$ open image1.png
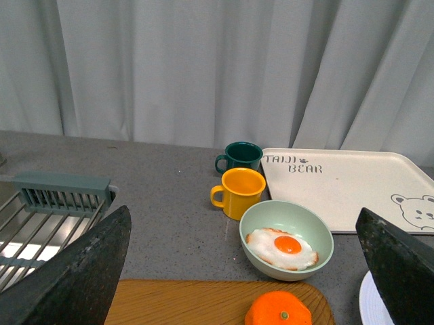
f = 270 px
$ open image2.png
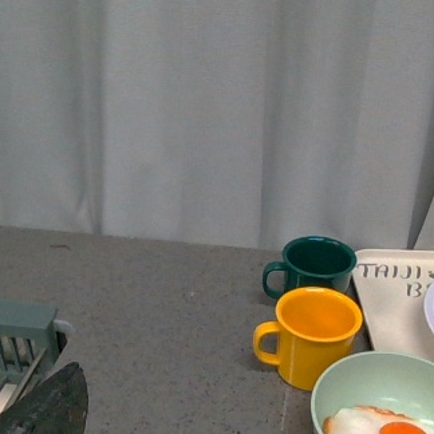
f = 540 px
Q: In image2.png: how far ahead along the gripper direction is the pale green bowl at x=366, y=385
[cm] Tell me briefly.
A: Roughly 26.7 cm ahead of the tips.
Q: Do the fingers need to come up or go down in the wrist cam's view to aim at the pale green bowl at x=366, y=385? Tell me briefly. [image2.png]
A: The gripper should go down.
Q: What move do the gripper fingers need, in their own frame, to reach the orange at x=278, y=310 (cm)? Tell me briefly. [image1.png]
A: Should be 5.4 cm to the right, 20.3 cm down and 8.8 cm forward.
